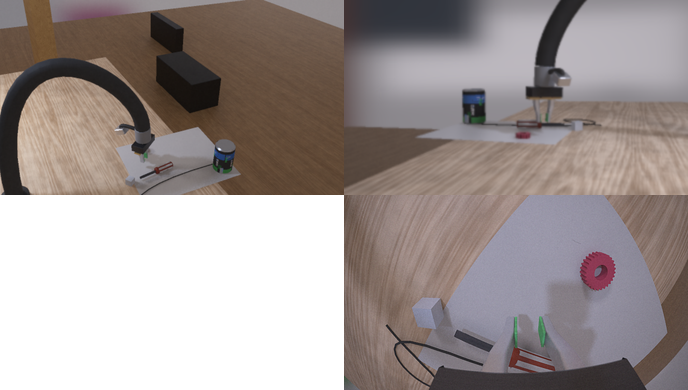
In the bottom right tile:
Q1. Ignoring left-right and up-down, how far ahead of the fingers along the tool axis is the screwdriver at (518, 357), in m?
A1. 0.010 m more.

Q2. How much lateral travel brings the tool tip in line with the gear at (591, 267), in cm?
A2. 6.1 cm to the right.

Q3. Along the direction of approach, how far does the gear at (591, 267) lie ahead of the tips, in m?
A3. That'd be 0.020 m.

